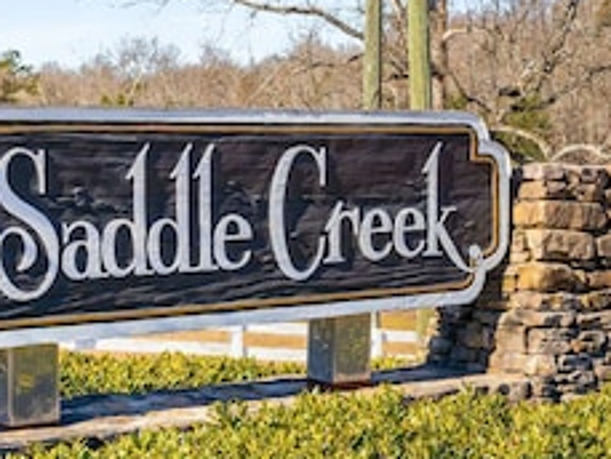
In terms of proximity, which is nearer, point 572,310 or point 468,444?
point 468,444

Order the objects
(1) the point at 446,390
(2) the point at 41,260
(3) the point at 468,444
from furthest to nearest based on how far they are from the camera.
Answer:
(1) the point at 446,390 > (2) the point at 41,260 > (3) the point at 468,444

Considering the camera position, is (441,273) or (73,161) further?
(441,273)

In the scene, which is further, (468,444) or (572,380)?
(572,380)

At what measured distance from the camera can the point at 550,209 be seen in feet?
24.5

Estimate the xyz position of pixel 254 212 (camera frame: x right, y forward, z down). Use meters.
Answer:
(-0.23, 6.52, -0.08)

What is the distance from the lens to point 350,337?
711cm

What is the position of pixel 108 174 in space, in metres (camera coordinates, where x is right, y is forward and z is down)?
(-0.81, 6.03, -0.23)

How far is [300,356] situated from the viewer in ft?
46.6

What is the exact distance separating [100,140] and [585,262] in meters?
2.91

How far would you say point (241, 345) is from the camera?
15.3 metres

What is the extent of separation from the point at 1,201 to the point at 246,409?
1275 millimetres

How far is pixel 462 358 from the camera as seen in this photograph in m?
7.85

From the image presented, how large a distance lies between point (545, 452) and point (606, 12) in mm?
26243

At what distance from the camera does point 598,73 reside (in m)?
20.3

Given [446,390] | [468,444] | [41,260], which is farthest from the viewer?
[446,390]

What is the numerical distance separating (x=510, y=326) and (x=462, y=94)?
12.1m

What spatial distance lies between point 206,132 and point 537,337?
2.18 m

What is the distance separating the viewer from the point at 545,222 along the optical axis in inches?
293

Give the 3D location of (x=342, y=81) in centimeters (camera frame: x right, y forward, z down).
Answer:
(60, 2243, -234)

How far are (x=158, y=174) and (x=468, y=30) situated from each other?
47.9 ft

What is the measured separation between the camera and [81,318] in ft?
19.6

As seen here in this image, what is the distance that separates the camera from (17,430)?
5944 mm
